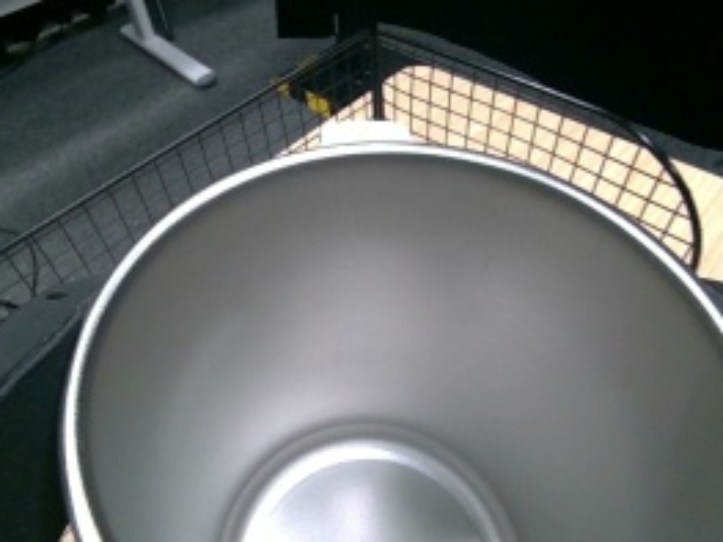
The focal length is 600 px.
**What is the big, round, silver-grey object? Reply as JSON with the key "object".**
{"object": "metal cup or bowl"}

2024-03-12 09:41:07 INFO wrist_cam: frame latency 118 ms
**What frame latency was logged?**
118 ms

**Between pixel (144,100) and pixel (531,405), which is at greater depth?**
pixel (144,100)

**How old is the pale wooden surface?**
Can't tell from the photo.

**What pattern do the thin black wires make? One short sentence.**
They cross to form a grid of small openings.

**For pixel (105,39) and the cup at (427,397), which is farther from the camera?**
pixel (105,39)

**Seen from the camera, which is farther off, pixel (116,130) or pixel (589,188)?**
pixel (116,130)

